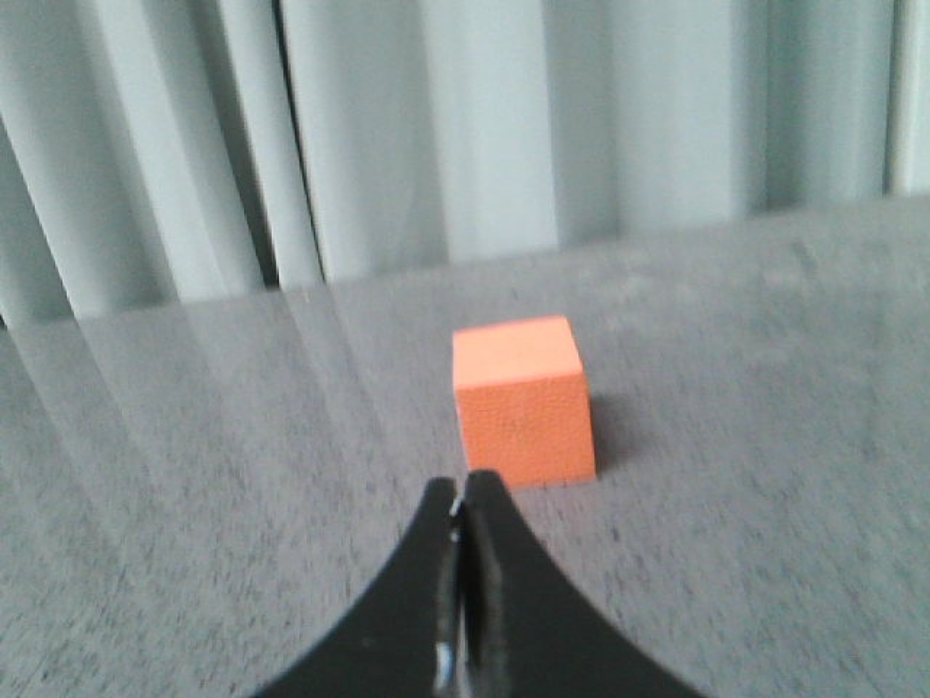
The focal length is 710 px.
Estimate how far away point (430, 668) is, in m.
0.07
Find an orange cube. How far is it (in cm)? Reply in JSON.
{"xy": [518, 371], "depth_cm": 32.7}
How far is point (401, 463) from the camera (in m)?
0.39
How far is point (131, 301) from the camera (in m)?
0.73
